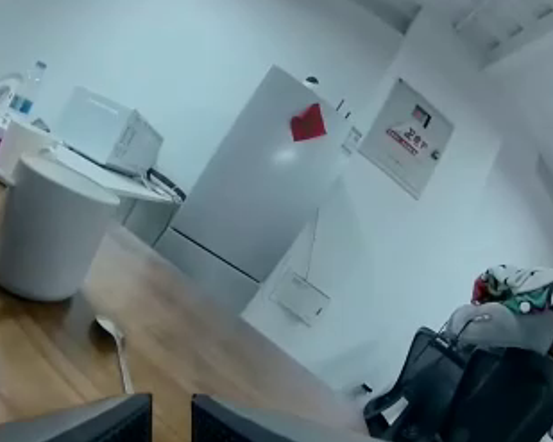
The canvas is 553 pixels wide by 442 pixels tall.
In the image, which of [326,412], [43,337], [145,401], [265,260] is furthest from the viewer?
[265,260]

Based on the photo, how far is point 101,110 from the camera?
0.853m

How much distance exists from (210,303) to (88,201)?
10.61 inches

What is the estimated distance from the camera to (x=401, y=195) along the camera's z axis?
1583 mm

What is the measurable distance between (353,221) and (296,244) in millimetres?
338

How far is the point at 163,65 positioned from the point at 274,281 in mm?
1485

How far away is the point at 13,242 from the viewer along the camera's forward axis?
114 millimetres

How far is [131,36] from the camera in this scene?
1.523 m

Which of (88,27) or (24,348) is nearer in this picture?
(24,348)

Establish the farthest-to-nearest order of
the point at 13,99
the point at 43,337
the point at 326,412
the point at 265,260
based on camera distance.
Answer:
the point at 265,260 → the point at 13,99 → the point at 326,412 → the point at 43,337

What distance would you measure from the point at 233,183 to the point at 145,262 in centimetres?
78.8

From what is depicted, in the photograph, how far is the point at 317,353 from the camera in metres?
1.512

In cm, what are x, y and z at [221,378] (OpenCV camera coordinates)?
(-4.2, 13.8, 21.0)

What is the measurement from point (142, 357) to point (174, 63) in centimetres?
184.8

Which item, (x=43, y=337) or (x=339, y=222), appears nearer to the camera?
(x=43, y=337)

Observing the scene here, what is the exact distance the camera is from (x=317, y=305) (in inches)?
59.42

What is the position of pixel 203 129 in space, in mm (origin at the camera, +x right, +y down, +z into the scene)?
(-406, -552, 1570)

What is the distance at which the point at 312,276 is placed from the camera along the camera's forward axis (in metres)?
1.506

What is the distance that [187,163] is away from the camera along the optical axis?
61.24 inches

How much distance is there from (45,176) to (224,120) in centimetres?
158.2

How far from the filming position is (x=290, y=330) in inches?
58.46

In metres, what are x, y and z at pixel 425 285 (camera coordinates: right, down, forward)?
(0.901, 0.345, 1.618)

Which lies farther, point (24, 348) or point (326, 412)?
point (326, 412)
